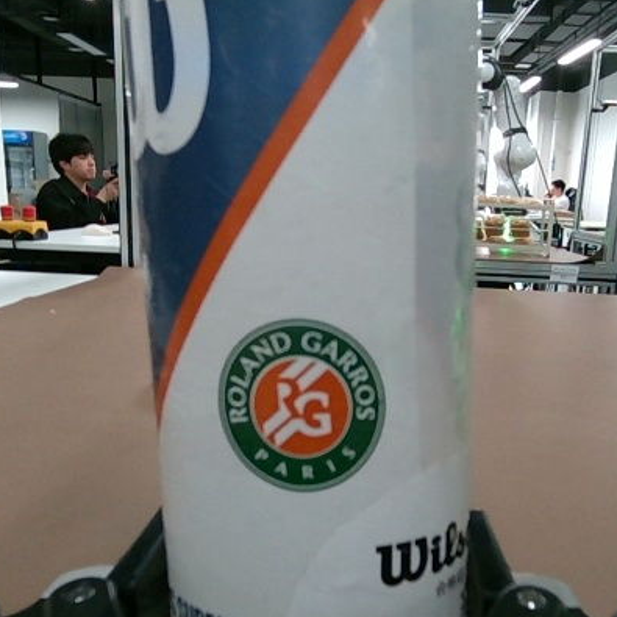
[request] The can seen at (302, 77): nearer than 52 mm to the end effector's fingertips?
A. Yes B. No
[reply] B.
